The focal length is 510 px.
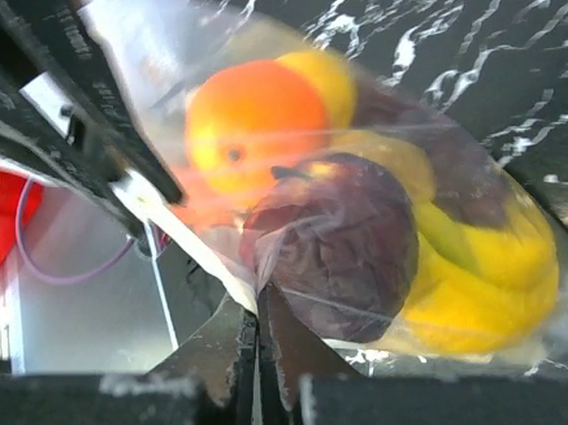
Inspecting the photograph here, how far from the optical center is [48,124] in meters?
0.134

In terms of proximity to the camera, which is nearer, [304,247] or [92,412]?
[92,412]

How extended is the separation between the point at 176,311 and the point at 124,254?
135mm

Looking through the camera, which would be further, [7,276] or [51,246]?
[7,276]

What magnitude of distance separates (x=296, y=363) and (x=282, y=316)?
0.024m

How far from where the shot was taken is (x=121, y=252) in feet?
2.039

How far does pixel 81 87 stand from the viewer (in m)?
0.133

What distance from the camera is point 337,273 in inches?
6.31

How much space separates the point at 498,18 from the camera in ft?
1.205

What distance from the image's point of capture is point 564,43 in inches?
13.10

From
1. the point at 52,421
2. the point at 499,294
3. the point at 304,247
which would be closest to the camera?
the point at 52,421

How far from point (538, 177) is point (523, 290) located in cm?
13.7

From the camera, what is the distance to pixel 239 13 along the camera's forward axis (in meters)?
0.575

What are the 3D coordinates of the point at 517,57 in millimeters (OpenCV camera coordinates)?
(159, -105, 351)

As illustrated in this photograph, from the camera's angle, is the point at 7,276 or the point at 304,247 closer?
the point at 304,247

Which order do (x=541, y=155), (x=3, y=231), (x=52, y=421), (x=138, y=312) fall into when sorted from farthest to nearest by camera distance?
1. (x=3, y=231)
2. (x=138, y=312)
3. (x=541, y=155)
4. (x=52, y=421)

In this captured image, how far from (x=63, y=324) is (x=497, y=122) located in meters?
0.601

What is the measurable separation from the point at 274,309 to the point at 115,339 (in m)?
0.540

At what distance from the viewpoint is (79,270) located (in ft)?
2.251

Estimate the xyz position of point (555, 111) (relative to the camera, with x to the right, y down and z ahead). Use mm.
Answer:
(172, -64, 327)

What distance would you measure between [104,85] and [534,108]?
29.3cm

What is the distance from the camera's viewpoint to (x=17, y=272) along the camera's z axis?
2.726 ft

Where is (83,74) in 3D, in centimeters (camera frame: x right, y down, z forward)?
(-5.3, -3.7, 13.3)
